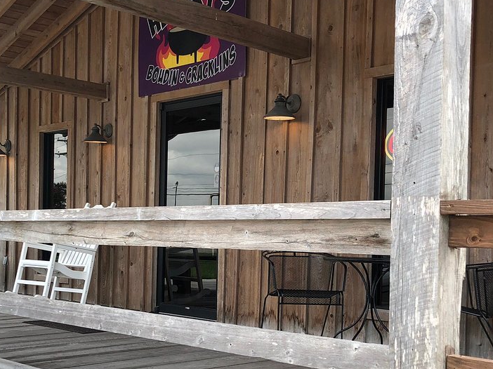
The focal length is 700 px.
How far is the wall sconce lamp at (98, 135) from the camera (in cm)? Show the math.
Opposite edges: (84, 138), (112, 138)
Real size ≈ 26.9 cm
Size in the image = 112 − 84 = 28 px
Depth = focal length × real size / size in the image = 700 × 26.9 / 28 = 672.5 cm
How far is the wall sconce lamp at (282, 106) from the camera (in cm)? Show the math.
Opposite edges: (265, 119), (301, 98)
Real size ≈ 30.9 cm
Size in the image = √((301 − 265)² + (119 − 98)²) = 42 px
Depth = focal length × real size / size in the image = 700 × 30.9 / 42 = 515.0 cm
